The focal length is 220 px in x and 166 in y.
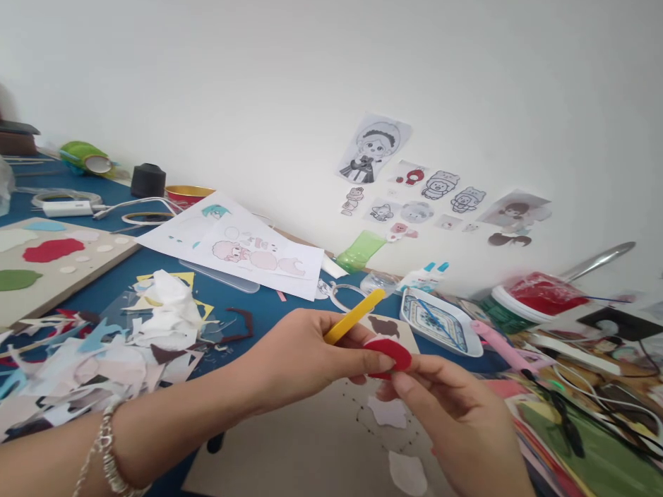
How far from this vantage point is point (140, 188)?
46.0cm

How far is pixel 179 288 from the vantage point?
0.257 meters

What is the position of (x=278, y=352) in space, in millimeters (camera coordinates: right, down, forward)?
(-35, 91, 147)

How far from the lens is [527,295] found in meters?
0.569

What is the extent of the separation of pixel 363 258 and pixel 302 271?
15.7 cm

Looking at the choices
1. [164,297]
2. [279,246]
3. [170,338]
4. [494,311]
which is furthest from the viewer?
[494,311]

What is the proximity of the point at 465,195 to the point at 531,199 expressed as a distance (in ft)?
0.403

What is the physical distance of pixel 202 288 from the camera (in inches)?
11.77

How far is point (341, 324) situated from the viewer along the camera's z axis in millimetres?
182

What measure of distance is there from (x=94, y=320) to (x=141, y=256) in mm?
131

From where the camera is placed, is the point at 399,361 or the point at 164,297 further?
the point at 164,297

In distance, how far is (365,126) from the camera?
45.7cm

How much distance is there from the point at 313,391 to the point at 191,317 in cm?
18.2

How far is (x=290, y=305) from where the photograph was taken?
1.116ft

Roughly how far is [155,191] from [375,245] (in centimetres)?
53.4

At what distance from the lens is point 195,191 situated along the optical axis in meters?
0.475

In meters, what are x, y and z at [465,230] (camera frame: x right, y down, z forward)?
(0.321, -0.059, 0.590)

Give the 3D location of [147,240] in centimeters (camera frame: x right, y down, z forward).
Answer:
(-28.4, -1.6, 31.5)

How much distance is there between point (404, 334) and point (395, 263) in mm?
328

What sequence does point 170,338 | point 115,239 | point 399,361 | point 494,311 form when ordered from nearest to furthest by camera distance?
point 399,361
point 170,338
point 115,239
point 494,311

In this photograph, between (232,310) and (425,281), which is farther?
(425,281)

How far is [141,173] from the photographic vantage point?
454mm

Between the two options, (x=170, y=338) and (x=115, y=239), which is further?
(x=115, y=239)
